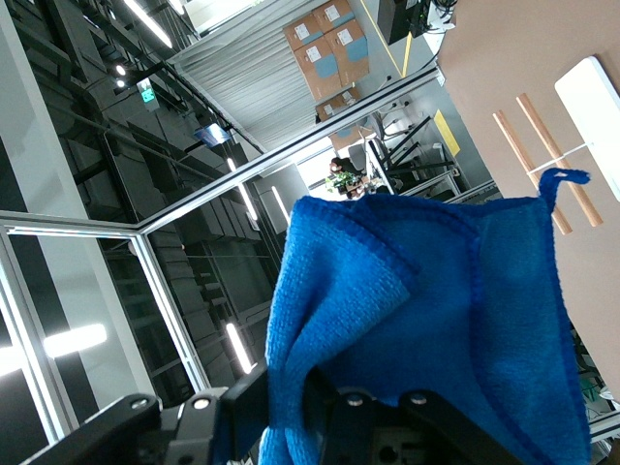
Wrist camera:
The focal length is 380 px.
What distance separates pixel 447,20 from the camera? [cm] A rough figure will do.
It's 92 centimeters away.
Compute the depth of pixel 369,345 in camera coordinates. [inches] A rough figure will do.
Maybe 5 inches.
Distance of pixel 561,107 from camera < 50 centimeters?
Nope.
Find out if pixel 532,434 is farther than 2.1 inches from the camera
Yep.
